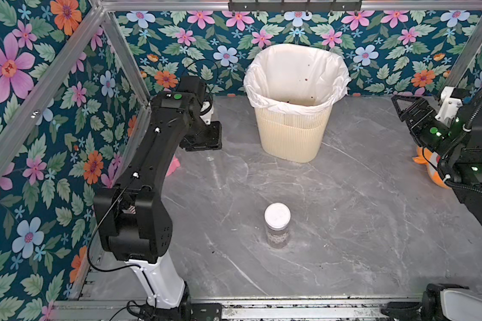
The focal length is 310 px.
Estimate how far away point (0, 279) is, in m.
0.635
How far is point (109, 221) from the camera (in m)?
0.469
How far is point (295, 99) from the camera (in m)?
1.027
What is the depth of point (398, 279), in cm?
81.1
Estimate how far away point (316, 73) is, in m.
0.975
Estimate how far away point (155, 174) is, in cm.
50.4
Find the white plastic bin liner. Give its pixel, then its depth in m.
(289, 78), 0.987 m
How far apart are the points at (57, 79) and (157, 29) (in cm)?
37.5
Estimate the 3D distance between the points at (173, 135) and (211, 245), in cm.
43.7
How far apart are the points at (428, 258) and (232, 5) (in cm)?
90.3
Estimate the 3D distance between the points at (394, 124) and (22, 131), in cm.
107.4
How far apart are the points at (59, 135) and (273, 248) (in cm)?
63.1
